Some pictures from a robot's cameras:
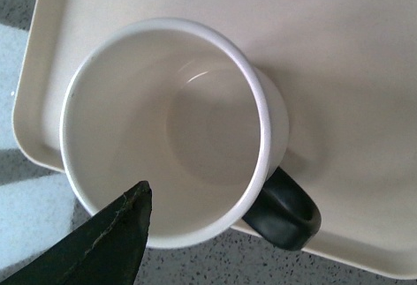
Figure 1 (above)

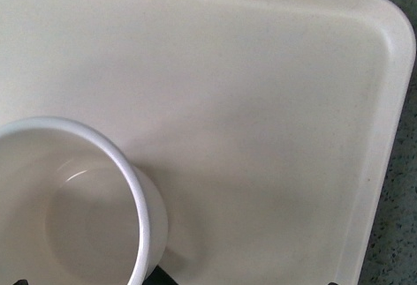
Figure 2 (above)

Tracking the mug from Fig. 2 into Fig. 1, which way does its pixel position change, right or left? right
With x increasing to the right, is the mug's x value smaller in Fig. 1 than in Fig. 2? no
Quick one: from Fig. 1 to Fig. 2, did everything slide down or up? down
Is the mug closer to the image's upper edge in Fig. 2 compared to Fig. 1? no
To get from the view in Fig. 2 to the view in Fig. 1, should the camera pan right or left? left
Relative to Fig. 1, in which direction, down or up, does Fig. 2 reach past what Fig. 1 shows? up
